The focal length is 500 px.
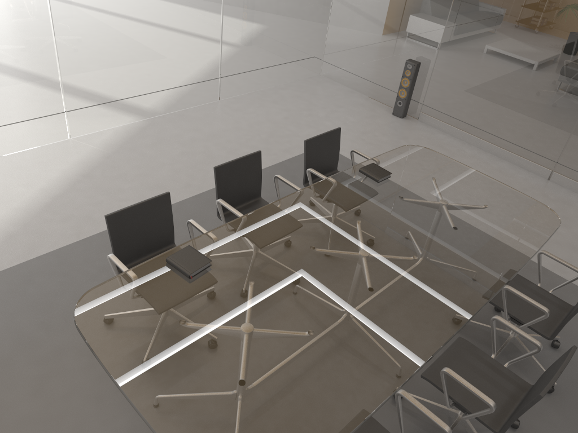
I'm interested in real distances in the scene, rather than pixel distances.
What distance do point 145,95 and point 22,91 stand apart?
49.5 inches

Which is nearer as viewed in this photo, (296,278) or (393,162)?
(296,278)

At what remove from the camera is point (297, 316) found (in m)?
2.45

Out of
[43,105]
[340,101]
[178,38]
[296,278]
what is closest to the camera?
[296,278]

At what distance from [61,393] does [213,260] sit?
1120 mm

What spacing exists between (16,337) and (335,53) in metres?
5.45

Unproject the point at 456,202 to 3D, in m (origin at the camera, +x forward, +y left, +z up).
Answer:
(3.49, -1.17, 0.10)

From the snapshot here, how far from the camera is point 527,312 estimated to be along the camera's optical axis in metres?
3.10

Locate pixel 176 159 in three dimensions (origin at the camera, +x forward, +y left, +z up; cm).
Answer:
(491, 111, 56)

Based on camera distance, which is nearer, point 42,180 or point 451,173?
point 451,173

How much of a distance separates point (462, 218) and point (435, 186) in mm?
385

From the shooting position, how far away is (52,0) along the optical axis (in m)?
4.24

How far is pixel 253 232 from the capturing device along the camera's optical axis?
2.95 meters

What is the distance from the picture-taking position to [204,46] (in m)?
5.59

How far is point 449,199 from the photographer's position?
3.51 meters

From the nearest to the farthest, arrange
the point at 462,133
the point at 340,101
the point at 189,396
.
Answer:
1. the point at 189,396
2. the point at 462,133
3. the point at 340,101

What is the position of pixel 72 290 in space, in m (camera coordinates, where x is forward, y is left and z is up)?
(3.38, 1.46, -0.50)

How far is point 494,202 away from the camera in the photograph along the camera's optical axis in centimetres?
355

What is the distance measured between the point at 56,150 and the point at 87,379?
2.70m

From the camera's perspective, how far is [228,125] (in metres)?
5.64

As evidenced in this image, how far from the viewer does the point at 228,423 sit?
1957 millimetres

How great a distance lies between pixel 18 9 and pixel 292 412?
393 cm

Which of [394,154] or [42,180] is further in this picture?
[42,180]
